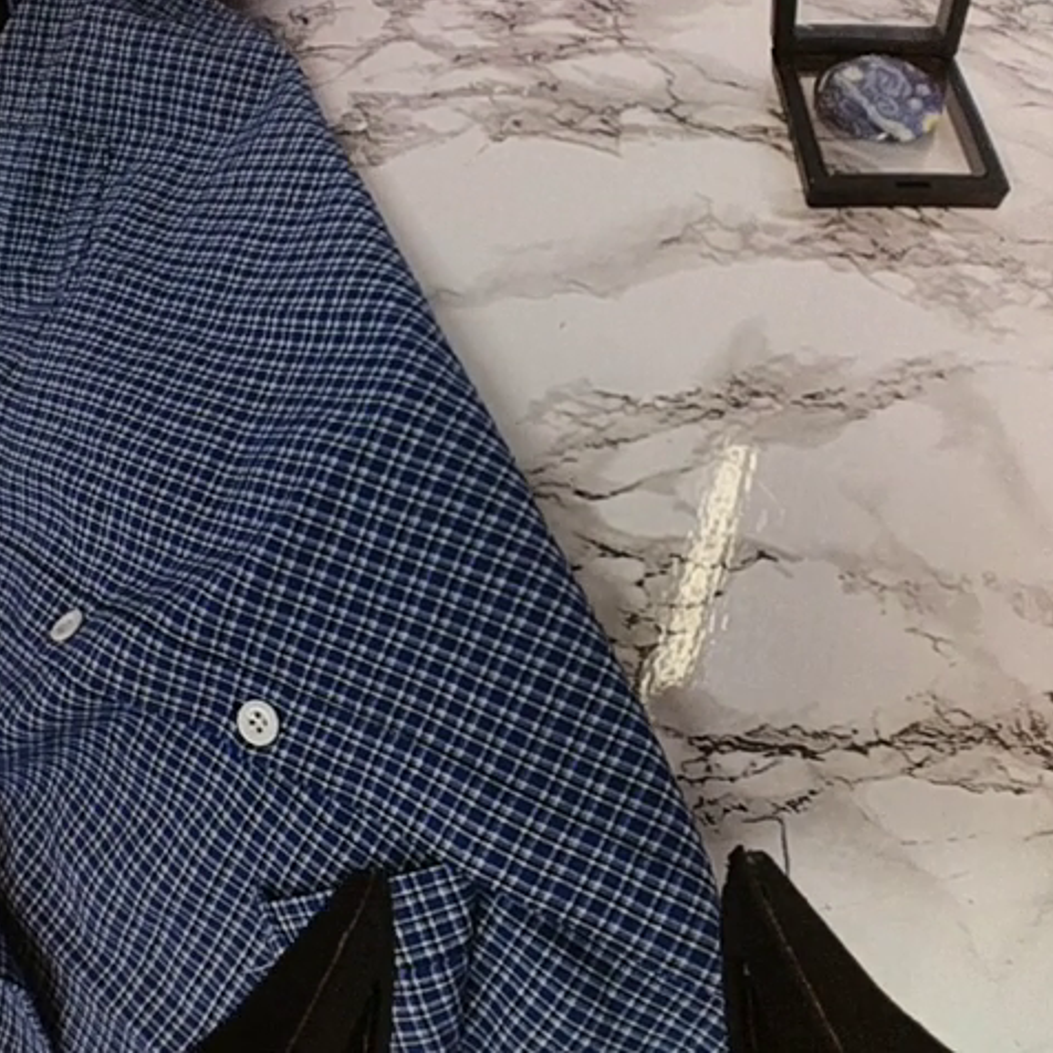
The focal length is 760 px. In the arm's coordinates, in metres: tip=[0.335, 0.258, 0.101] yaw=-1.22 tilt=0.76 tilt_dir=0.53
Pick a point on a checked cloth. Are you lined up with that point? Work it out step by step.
Checked cloth: pixel (184, 436)
Where the gripper would land if it went straight down: (604, 831)
Error right in the picture ≈ -0.128 m
Error up in the picture ≈ 0.113 m
Picture right, in the arm's axes = (cos(yaw), sin(yaw)) = (cos(-1.22), sin(-1.22)) = (0.344, -0.939)
Picture up, in the arm's axes = (-sin(yaw), cos(yaw)) = (0.939, 0.344)
Move = error right × picture right + error up × picture up = -0.128 × (0.344, -0.939) + 0.113 × (0.939, 0.344) = (0.062, 0.159) m
New position = tip + move = (0.335, 0.258) + (0.062, 0.159) = (0.397, 0.417) m
Distance to move = √(0.062² + 0.159²) = 0.171 m
Lined up (within 0.02 m)? 0.171 ≥ 0.02, so no
